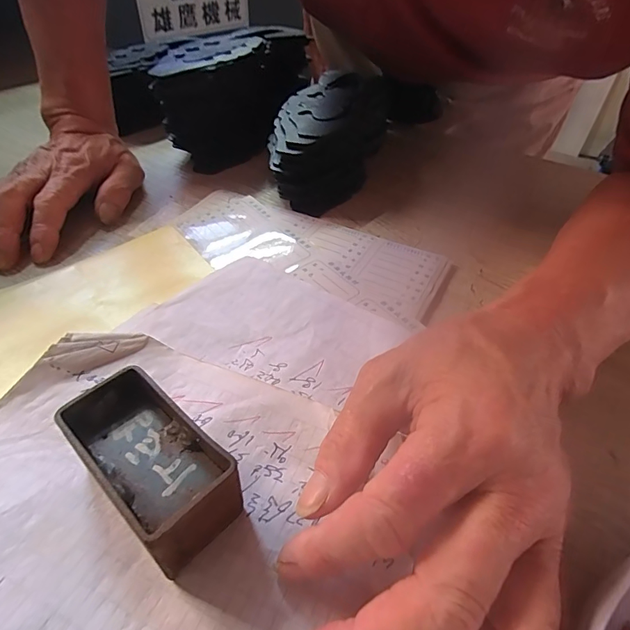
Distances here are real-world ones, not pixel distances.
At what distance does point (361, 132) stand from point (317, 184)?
3.41 inches

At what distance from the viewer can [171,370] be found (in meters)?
0.219

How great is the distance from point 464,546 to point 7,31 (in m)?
0.969

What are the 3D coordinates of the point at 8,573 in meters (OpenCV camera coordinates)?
(-0.106, 0.089, 0.147)

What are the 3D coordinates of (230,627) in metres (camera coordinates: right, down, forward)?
(-0.028, 0.104, 0.142)

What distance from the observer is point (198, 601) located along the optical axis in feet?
0.483

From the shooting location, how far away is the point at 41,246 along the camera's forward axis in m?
0.290

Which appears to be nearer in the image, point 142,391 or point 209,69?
point 142,391

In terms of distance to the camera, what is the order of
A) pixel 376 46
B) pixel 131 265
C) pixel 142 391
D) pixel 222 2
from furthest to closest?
pixel 222 2 > pixel 376 46 > pixel 131 265 > pixel 142 391

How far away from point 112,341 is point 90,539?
9.6 cm

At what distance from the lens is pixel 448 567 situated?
0.123 m

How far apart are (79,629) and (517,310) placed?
20.6 centimetres

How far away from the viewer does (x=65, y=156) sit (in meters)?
0.326

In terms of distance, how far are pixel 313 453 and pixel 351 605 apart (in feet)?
0.187

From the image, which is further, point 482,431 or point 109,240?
point 109,240

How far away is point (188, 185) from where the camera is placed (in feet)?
1.248

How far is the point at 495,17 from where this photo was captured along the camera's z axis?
24.0cm

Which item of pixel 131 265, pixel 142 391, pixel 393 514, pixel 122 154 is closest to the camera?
pixel 393 514

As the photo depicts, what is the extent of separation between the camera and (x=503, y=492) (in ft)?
0.423

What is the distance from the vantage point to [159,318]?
244 mm

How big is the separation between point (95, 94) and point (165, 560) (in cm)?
37.4

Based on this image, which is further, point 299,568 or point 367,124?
point 367,124

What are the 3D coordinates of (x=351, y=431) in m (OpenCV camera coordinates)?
(0.014, 0.043, 0.158)
